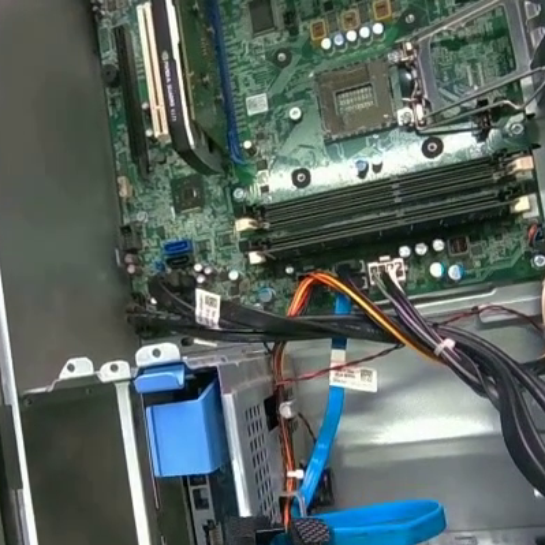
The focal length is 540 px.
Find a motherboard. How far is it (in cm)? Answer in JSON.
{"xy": [346, 137], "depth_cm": 31.5}
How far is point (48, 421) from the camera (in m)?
0.26
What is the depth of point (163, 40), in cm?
27.5
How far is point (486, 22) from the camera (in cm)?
29.3
